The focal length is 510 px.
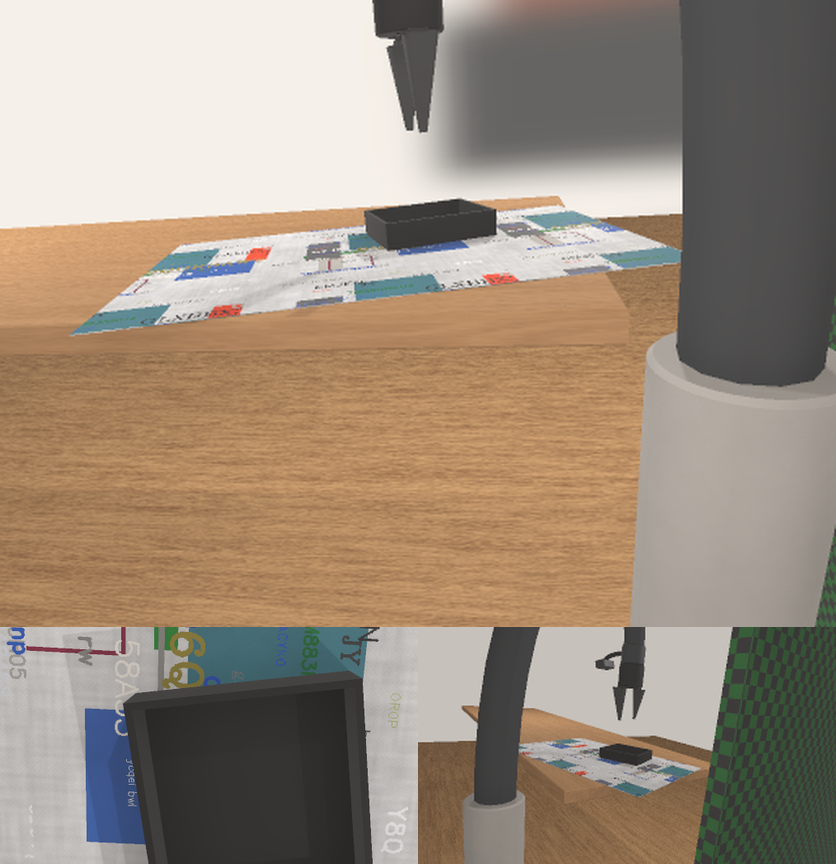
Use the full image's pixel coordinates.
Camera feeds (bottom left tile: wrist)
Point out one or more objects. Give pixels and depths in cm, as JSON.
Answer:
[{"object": "tray", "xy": [256, 799], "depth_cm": 28.8}]

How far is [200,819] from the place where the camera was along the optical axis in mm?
293

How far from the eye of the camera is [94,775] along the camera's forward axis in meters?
0.293

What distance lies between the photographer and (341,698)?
0.886 ft

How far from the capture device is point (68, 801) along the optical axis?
0.298m

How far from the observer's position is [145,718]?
0.279m

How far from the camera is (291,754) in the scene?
0.918 feet

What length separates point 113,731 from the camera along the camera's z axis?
28.6cm

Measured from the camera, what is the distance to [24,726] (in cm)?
28.8
